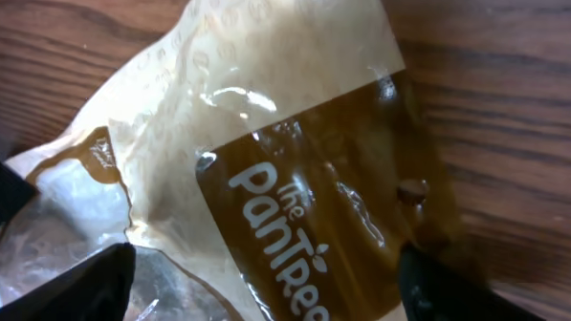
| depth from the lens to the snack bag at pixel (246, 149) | 8.9 cm |
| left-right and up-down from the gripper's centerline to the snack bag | left by 0.6 cm and up by 3.4 cm |
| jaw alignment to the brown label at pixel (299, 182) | right by 0.9 cm and up by 2.5 cm |
